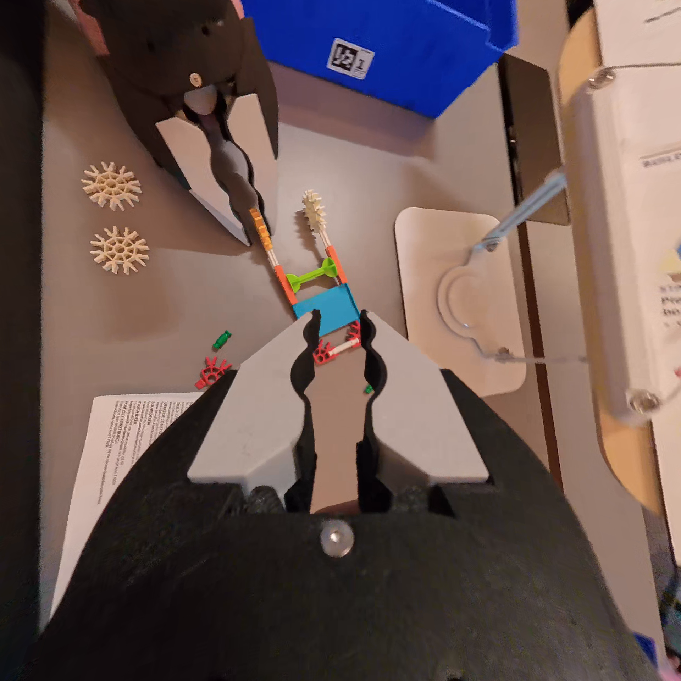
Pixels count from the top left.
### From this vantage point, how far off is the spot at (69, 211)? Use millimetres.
222 millimetres or so.

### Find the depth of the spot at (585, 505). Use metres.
Its depth is about 0.379 metres.

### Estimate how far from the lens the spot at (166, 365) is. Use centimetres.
Roughly 23.3 centimetres from the viewpoint.

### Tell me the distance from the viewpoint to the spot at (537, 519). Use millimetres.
That's 56 millimetres.

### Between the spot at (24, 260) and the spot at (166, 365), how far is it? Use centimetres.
It's about 11.5 centimetres.

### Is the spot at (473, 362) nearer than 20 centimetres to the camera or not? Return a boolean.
False

